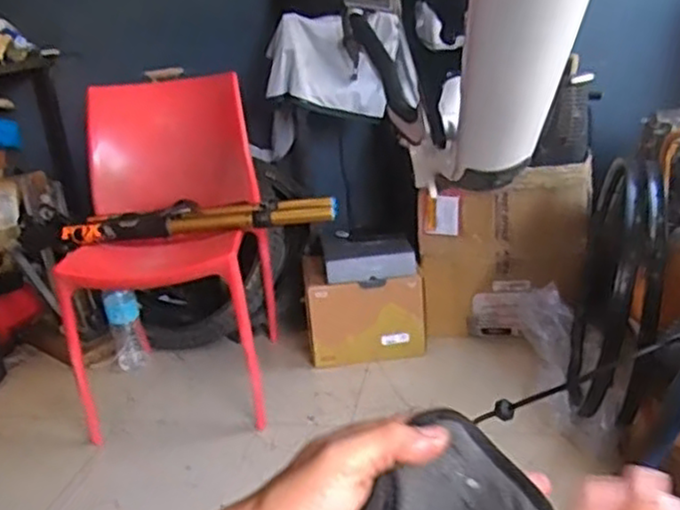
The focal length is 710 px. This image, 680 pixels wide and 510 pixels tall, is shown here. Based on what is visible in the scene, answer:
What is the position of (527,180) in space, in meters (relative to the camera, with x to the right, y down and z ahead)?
(0.484, -0.192, 1.838)

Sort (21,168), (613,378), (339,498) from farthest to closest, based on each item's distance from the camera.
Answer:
(21,168) → (613,378) → (339,498)

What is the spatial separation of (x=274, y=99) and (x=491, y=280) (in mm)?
783

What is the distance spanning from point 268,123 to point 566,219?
949 mm

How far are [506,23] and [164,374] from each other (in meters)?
1.780

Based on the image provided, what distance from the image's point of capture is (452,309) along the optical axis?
200.2cm

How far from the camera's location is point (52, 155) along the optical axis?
2535 mm

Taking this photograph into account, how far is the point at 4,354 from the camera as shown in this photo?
2.136 meters

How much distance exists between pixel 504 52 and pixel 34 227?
1.762 m

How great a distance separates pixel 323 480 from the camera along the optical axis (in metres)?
0.358

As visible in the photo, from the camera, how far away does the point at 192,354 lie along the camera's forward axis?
2.072 metres

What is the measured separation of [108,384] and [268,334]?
0.482 meters

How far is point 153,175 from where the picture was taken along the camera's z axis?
1.953 m

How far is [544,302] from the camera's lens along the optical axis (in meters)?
1.919

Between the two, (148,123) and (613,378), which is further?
(148,123)

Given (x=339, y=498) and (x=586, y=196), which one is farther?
(x=586, y=196)

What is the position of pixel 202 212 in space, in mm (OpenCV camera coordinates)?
(-344, -105, 1777)

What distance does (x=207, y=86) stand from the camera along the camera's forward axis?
1889 millimetres

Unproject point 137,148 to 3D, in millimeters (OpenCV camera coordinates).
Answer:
(-545, -286, 1916)

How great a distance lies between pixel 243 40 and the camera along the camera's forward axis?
7.820ft

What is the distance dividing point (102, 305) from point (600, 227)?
1.377 metres

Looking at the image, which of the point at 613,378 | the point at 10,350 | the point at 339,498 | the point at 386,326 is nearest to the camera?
the point at 339,498

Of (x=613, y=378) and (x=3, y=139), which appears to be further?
(x=3, y=139)
